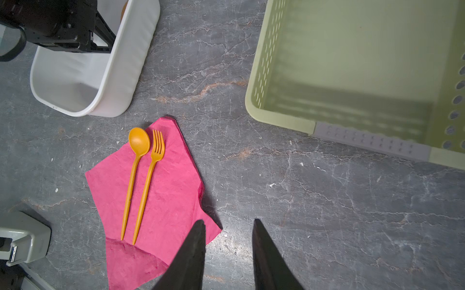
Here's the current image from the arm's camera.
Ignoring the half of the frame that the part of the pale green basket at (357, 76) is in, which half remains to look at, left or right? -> Left.
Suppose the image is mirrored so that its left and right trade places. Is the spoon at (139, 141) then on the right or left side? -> Right.
